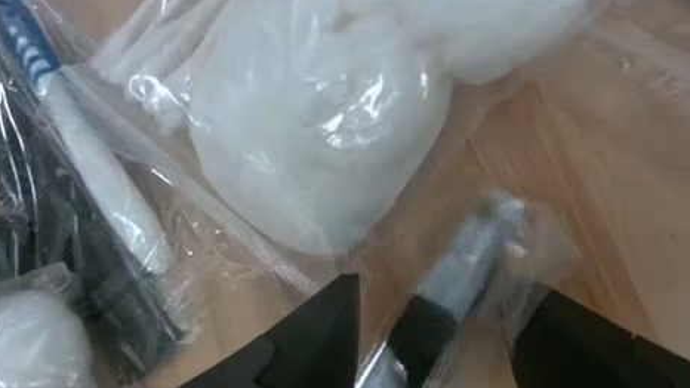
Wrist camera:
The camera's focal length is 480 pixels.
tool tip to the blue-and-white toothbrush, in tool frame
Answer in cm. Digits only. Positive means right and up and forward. -9, +1, +3
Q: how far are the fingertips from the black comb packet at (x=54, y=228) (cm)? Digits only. 12
